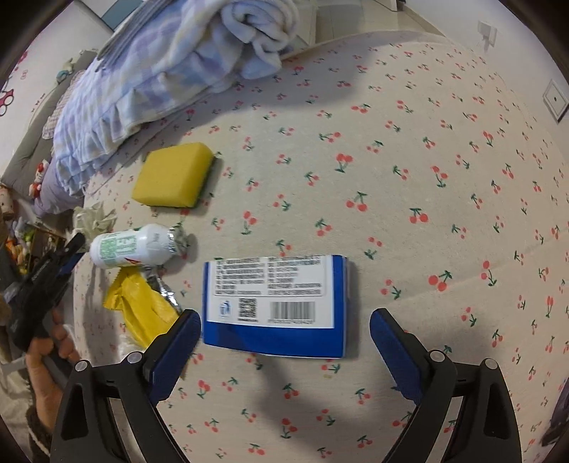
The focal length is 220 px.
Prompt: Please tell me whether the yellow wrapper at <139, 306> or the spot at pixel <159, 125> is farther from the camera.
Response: spot at pixel <159, 125>

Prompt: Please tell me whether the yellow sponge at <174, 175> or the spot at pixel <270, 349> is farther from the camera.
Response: yellow sponge at <174, 175>

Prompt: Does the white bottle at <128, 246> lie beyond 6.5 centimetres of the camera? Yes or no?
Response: yes

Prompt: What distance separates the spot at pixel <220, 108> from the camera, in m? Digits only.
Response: 0.219

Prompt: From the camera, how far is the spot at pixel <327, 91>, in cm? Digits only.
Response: 17.7

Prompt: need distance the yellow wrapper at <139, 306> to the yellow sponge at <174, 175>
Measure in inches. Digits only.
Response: 5.0

